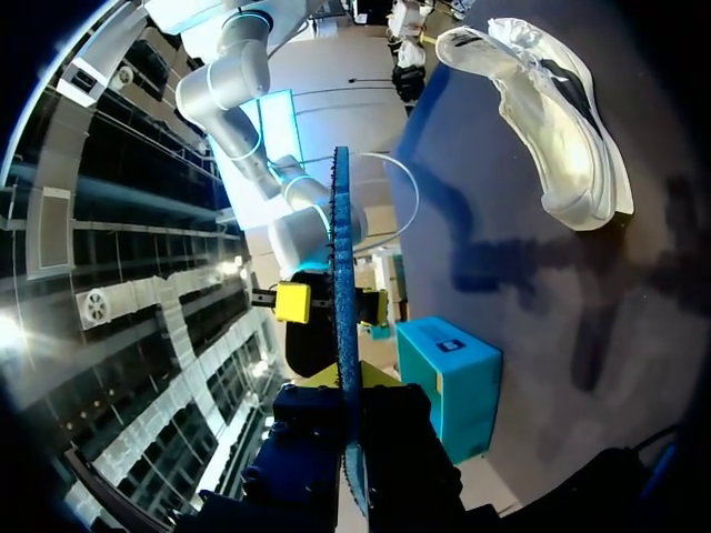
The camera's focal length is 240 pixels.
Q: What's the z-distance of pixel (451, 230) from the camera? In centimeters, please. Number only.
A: 54.0
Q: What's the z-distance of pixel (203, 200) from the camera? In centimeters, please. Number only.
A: 500.4
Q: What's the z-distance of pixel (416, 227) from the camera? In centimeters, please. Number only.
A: 79.2
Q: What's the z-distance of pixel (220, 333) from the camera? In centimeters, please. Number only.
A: 508.1
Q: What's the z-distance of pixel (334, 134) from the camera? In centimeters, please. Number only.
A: 196.9
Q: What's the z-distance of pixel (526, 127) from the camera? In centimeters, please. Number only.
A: 15.1
